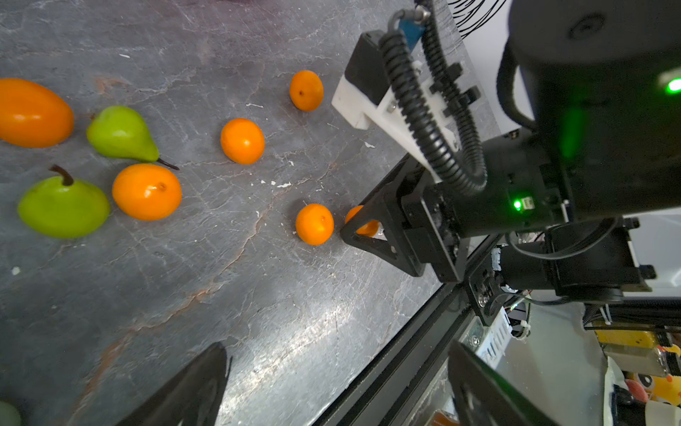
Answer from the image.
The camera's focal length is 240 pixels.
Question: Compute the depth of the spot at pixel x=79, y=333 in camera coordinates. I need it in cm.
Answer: 13.0 centimetres.

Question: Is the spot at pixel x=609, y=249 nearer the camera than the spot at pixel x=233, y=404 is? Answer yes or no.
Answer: No.

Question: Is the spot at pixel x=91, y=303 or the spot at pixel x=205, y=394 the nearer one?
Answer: The spot at pixel x=205, y=394.

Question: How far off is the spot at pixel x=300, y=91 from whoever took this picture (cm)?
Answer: 22.4 centimetres.

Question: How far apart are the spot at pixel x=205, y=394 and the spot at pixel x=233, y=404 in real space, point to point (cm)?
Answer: 10.5 centimetres.

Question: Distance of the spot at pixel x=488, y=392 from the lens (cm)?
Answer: 6.9 centimetres.

